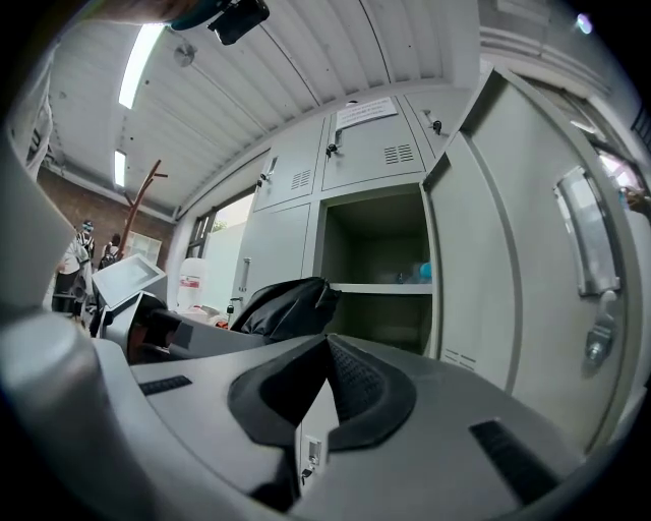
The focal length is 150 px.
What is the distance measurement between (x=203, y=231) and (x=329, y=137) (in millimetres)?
3572

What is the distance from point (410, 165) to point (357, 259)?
495 mm

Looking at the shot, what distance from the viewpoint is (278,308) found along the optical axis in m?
0.158

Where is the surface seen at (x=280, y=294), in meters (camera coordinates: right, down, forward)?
(-0.060, 0.046, 0.187)

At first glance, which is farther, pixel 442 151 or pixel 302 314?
pixel 442 151

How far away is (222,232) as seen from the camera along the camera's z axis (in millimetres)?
2267

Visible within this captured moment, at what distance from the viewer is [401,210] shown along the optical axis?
17.09 inches

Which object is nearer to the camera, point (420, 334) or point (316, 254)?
point (316, 254)

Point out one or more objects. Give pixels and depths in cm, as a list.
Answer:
- umbrella (287, 306): 16.2 cm

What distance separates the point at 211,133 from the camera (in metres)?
1.446

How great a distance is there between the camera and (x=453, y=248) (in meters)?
0.209

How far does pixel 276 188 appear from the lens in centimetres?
50.2

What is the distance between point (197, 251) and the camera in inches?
104.76

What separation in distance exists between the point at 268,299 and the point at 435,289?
262 mm

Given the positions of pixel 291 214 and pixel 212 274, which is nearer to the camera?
pixel 291 214

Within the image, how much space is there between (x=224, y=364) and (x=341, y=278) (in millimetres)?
531

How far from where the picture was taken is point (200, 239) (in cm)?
269.5

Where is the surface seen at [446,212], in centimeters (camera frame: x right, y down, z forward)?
(20.9, -8.2, 22.6)
